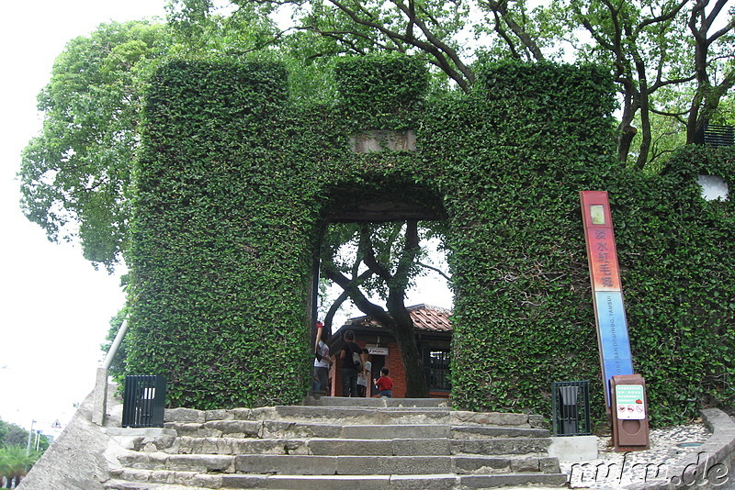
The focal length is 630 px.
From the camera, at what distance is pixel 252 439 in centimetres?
735

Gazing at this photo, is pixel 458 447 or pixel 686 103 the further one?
pixel 686 103

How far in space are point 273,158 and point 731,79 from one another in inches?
330

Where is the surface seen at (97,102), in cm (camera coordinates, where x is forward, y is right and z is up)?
(1406, -599, 317)

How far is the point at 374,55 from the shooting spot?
31.1 ft

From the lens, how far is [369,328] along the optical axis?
18656mm

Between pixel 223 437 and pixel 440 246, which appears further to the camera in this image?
pixel 440 246

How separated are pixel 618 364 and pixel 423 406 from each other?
2516mm

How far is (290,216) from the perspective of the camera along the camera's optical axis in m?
8.88

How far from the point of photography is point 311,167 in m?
9.05

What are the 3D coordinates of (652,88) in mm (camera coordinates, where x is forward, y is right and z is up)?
(13102, 5901, 3240)

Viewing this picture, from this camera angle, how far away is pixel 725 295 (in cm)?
836

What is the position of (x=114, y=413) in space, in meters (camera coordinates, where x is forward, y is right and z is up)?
(8.01, -3.20, -2.13)

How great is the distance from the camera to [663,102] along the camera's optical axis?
52.9 ft

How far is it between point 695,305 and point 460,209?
3.32 meters

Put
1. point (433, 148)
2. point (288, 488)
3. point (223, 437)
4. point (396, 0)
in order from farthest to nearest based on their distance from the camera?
1. point (396, 0)
2. point (433, 148)
3. point (223, 437)
4. point (288, 488)

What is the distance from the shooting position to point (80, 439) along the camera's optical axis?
696cm

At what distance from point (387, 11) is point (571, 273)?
831 cm

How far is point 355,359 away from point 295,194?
3.93 m

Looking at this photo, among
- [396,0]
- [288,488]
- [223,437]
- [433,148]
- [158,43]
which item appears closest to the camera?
[288,488]

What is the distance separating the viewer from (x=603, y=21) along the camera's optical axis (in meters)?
12.6

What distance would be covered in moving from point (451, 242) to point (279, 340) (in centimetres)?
270
